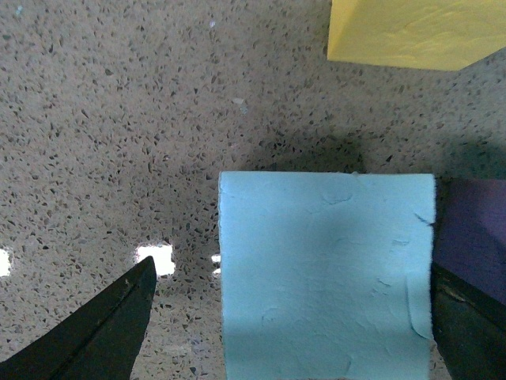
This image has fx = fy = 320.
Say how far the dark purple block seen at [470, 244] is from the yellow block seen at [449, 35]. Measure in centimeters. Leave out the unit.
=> 7.2
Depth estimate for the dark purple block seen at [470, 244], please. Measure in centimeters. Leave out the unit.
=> 11.2
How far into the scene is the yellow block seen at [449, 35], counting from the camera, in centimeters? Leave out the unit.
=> 10.2
